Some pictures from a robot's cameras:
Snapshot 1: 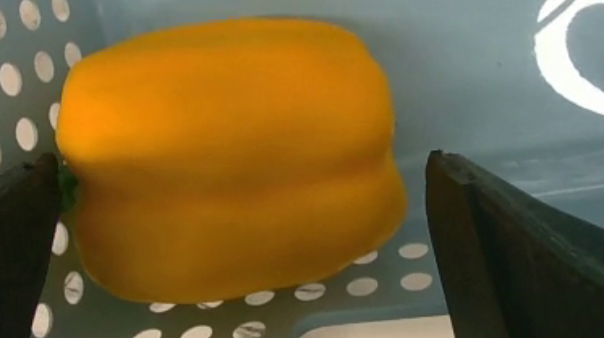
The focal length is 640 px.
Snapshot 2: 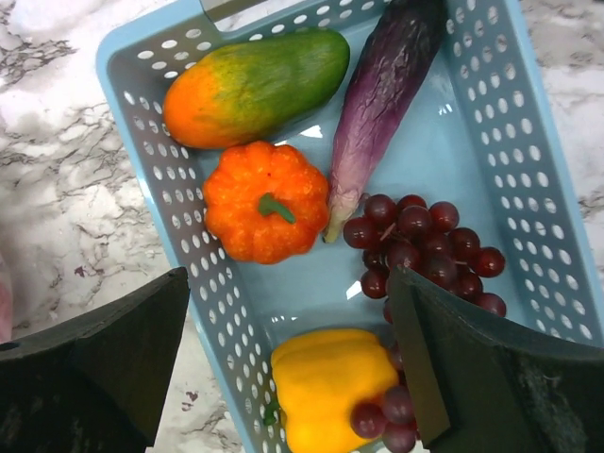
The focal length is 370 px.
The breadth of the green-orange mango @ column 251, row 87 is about 55 millimetres.
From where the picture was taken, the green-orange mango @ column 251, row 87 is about 207 millimetres away.
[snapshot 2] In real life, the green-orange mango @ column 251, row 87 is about 112 millimetres long.
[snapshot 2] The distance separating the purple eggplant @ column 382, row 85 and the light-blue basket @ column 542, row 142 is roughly 92 millimetres.
